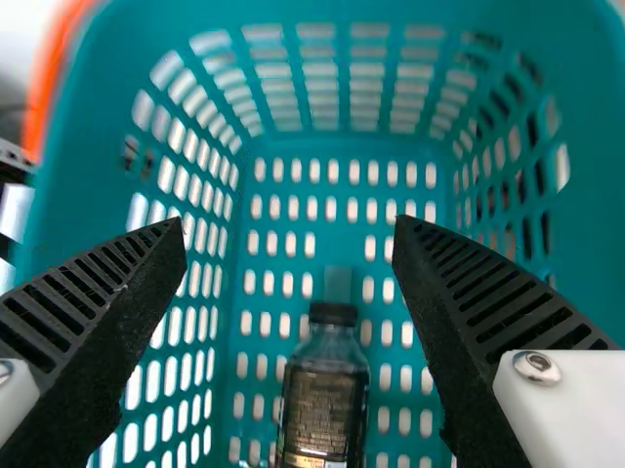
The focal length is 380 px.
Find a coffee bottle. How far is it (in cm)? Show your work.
Location: (322, 409)
Endpoints: (284, 383), (367, 389)
Apparent size = √((367 - 284)² + (389 - 383)²) = 83 px
Actual size ≈ 6.1 cm
Depth = focal length · actual size / apparent size = 380 · 6.1 / 83 = 27.9 cm
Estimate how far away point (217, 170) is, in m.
0.32
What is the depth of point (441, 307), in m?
0.09
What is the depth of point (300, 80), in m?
0.29
